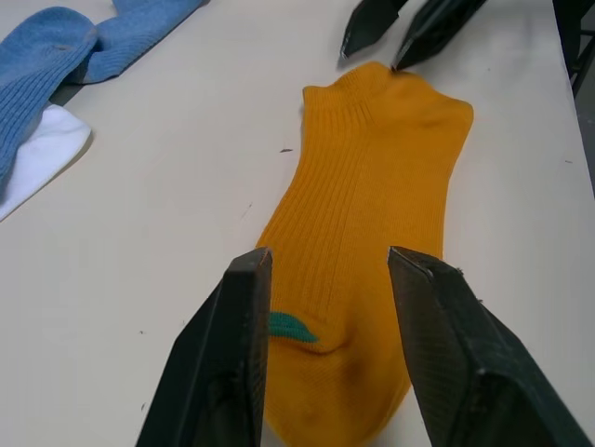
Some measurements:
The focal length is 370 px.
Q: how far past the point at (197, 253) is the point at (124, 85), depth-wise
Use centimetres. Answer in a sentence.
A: Behind the point at (197, 253), at a greater camera distance, sits the point at (124, 85), by 10.4cm.
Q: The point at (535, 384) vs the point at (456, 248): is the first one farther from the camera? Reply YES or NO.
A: NO
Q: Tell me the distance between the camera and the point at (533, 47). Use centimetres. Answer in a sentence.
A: In this image, the depth of the point at (533, 47) is roughly 27.8cm.
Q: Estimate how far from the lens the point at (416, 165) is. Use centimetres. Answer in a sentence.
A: The camera sees the point at (416, 165) at a depth of 19.3cm.
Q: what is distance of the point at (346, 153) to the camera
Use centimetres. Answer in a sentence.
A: The camera's distance to the point at (346, 153) comes out to 20.1cm.
